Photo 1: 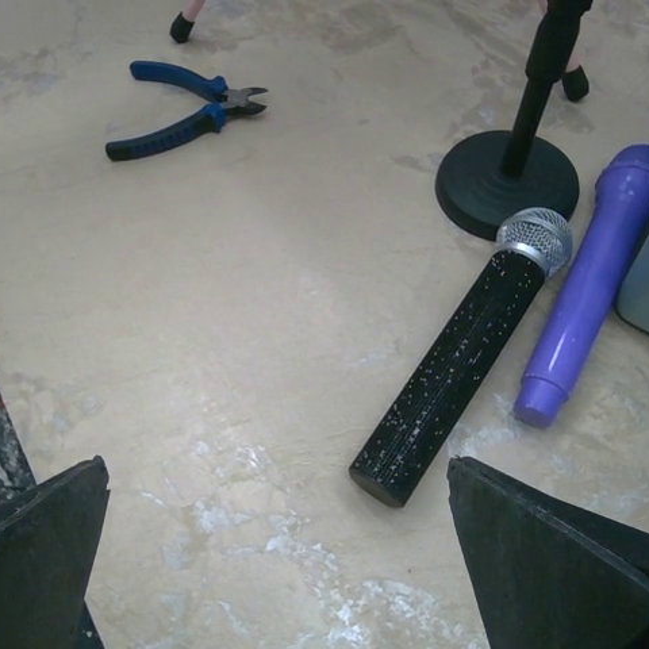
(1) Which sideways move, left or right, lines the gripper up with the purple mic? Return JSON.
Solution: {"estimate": "right"}
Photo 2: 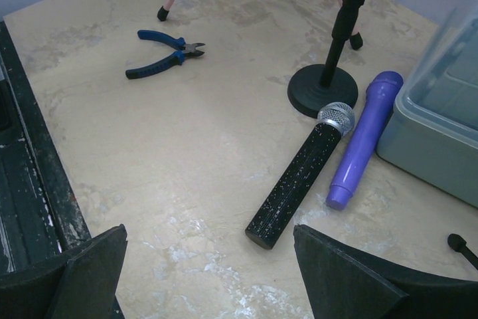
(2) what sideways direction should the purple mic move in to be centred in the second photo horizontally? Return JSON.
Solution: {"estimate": "left"}
